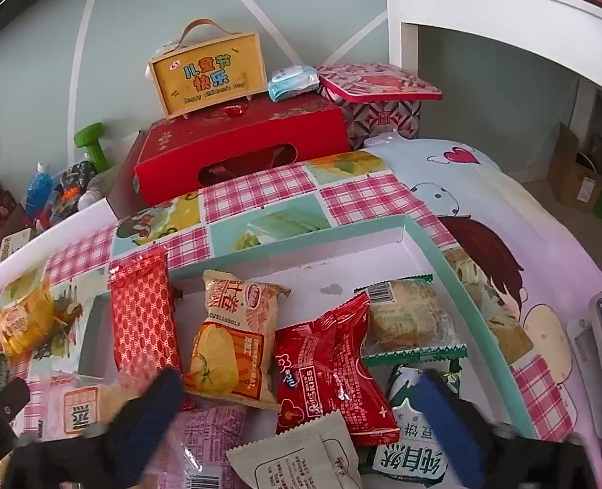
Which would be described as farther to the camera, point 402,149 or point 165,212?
point 402,149

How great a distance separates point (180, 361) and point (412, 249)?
0.200 metres

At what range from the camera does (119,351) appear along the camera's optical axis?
0.550 feet

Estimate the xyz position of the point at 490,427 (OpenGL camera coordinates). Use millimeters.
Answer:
(57, -51, -59)

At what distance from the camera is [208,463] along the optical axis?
0.111 m

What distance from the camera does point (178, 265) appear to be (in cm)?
26.8

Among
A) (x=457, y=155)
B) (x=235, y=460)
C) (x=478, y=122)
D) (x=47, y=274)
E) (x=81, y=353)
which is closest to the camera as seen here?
(x=235, y=460)

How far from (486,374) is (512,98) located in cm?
109.4

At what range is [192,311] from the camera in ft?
0.731

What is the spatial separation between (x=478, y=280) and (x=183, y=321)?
0.246 m

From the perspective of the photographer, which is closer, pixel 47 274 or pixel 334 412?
pixel 334 412

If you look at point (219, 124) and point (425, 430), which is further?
point (219, 124)

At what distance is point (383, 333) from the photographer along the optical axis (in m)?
0.161

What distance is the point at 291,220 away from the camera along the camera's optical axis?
28.9 centimetres

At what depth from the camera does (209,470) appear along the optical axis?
0.108 metres

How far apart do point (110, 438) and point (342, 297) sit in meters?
0.186

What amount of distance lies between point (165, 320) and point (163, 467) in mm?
95

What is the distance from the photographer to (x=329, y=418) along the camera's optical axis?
128mm

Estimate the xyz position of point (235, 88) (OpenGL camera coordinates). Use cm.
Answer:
(-12.1, 30.2, -49.0)

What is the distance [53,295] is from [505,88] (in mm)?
1273

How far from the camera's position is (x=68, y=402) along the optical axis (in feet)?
0.335

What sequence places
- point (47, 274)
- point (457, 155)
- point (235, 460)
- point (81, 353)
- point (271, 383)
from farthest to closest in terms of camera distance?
point (457, 155) → point (47, 274) → point (81, 353) → point (271, 383) → point (235, 460)

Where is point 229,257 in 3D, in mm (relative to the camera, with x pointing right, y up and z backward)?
(-58, -10, -230)
